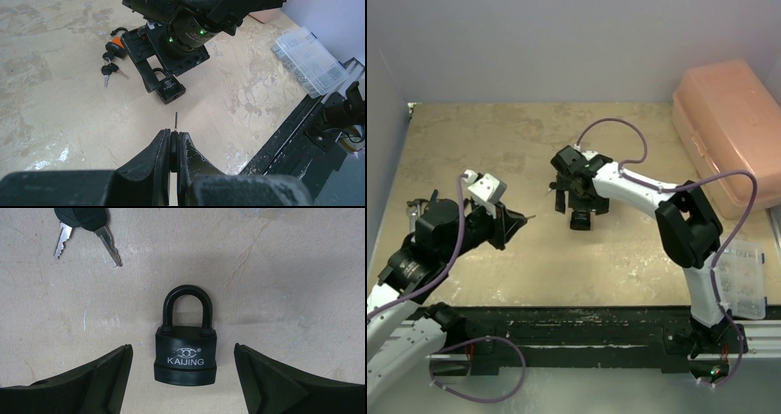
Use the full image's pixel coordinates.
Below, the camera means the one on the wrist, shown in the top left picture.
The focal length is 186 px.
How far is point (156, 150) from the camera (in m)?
0.10
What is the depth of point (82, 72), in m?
0.41
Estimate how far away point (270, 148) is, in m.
0.43
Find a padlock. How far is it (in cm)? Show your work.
Pixel: (170, 88)
Edge pixels: (159, 95), (179, 82)
Size in pixels = √((179 − 159)² + (95 − 82)²) = 24 px
Physical size ≈ 5.5 cm
Depth = focal length × physical size ÷ size in pixels = 186 × 5.5 ÷ 24 = 42.6 cm
